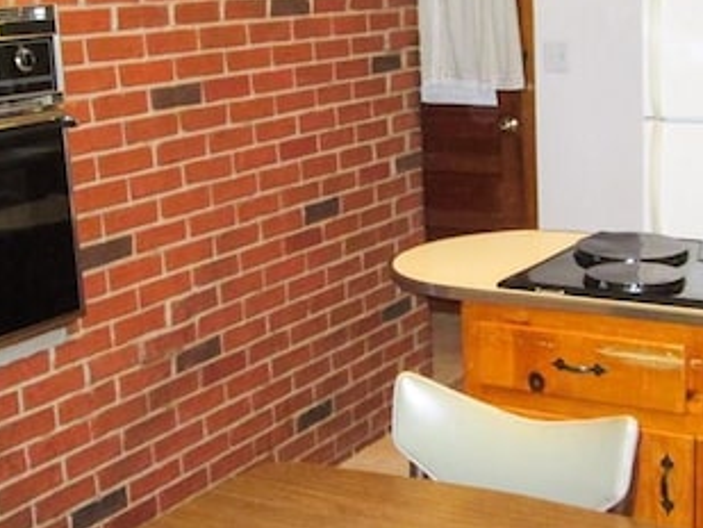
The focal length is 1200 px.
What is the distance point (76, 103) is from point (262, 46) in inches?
28.3

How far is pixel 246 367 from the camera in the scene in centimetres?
333

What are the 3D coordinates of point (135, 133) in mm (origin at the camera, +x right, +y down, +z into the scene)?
(-513, -312, 2878)

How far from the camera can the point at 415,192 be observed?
3996mm

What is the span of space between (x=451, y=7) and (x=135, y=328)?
2.53 m

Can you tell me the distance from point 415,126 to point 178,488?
147 cm

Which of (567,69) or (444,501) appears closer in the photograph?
(444,501)

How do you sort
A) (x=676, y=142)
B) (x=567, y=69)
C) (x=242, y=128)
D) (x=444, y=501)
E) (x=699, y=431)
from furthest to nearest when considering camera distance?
1. (x=567, y=69)
2. (x=676, y=142)
3. (x=242, y=128)
4. (x=699, y=431)
5. (x=444, y=501)

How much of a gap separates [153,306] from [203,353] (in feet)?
0.79

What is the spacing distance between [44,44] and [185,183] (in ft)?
1.88

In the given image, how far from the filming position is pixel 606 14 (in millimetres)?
4598

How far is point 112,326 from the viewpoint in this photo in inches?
113

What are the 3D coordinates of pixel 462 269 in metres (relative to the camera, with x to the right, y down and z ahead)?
(0.24, 0.01, 2.53)

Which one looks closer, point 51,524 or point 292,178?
point 51,524

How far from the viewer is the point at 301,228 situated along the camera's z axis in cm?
349

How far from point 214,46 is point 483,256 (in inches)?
37.9

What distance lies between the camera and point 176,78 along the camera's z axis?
9.80ft

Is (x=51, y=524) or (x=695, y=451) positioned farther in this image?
(x=51, y=524)

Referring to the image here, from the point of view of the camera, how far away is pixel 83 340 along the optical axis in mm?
2814

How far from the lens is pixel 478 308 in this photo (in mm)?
2447

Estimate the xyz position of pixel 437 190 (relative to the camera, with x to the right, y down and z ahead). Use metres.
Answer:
(0.38, -0.32, 5.22)

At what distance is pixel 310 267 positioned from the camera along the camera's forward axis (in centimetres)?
354

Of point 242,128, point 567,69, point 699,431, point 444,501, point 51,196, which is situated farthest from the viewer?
point 567,69
